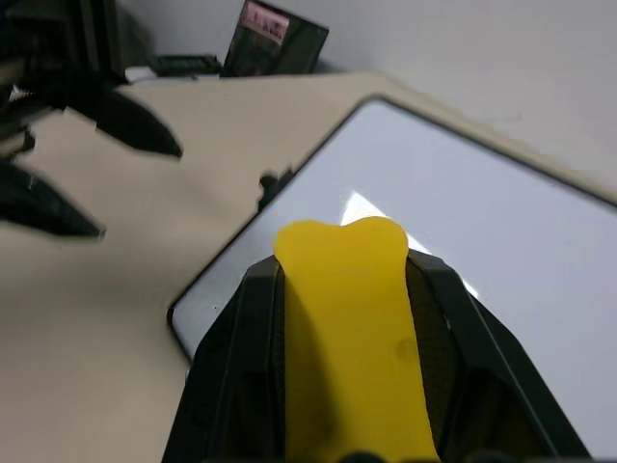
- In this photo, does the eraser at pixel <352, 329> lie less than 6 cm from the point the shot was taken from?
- No
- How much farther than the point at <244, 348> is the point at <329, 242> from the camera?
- Approx. 3.1 cm
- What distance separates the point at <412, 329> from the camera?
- Approx. 8.6 cm
